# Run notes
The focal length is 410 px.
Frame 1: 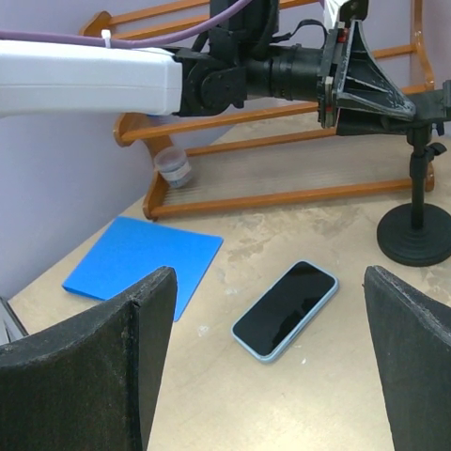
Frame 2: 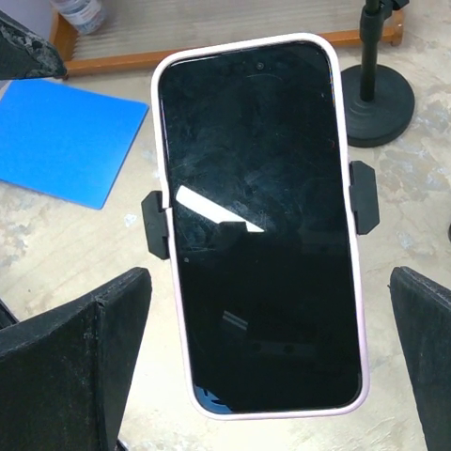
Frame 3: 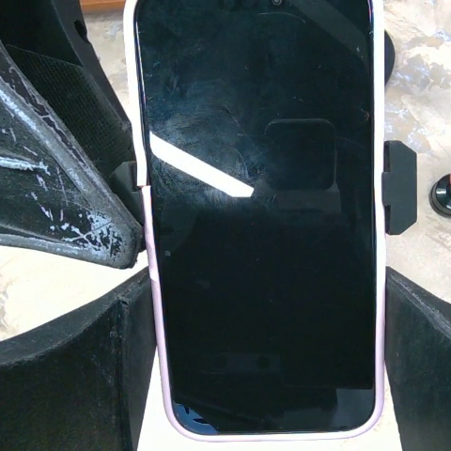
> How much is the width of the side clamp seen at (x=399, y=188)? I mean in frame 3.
10mm
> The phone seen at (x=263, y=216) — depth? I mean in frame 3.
126mm
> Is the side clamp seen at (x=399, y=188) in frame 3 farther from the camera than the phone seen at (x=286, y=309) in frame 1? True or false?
false
